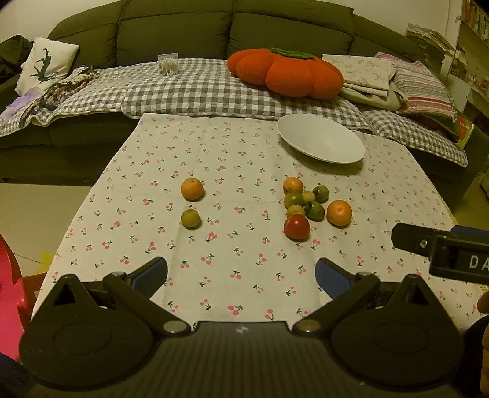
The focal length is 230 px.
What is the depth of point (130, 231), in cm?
30.5
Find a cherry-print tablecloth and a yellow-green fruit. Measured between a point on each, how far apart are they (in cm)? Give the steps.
Cherry-print tablecloth: pixel (232, 152), depth ≈ 45.9 cm
Yellow-green fruit: pixel (189, 218), depth ≈ 31.1 cm
Gap in the image plane ≈ 13.6 cm
Depth gap = 45.9 − 31.1 = 14.8 cm
Straight-line distance = √(gap in the image plane² + depth gap²) = √(13.6² + 14.8²) = 20.1 cm
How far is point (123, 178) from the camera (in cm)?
38.0
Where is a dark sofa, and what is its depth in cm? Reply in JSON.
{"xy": [183, 33], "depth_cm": 80.8}
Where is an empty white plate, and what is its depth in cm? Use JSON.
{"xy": [321, 138], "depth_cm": 52.2}
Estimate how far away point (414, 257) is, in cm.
30.2
